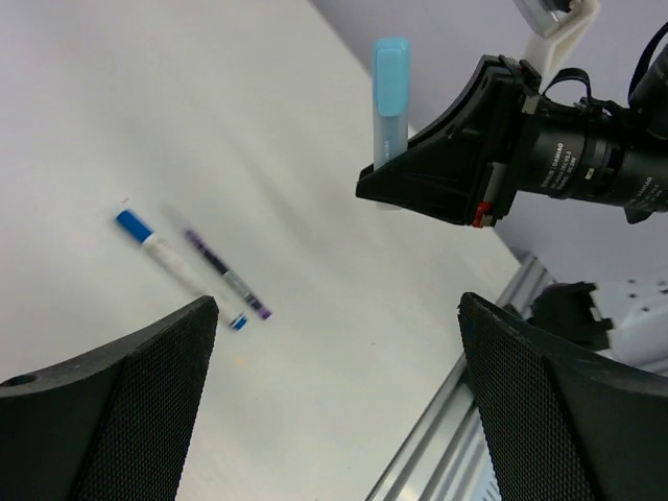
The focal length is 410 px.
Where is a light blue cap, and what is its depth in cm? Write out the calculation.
Pixel: (390, 67)
Opposite edges: (391, 38), (391, 116)
Apparent span = 116 - 38 = 78 px
True span ≈ 4.7 cm
Distance from the camera = focal length × true span / apparent span = 410 × 4.7 / 78 = 24.7 cm
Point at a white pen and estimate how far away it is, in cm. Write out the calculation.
Pixel: (159, 249)
Opposite edges: (120, 214), (242, 325)
Apparent span = √((242 - 120)² + (325 - 214)²) = 165 px
True span ≈ 14.2 cm
Distance from the camera = focal length × true span / apparent span = 410 × 14.2 / 165 = 35.3 cm
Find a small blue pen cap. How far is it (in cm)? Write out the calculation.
Pixel: (133, 224)
Opposite edges: (121, 212), (147, 238)
Apparent span = √((147 - 121)² + (238 - 212)²) = 37 px
True span ≈ 3.1 cm
Distance from the camera = focal length × true span / apparent span = 410 × 3.1 / 37 = 34.4 cm
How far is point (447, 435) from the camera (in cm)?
45.0
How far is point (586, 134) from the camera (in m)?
0.249
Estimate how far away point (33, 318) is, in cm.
28.7
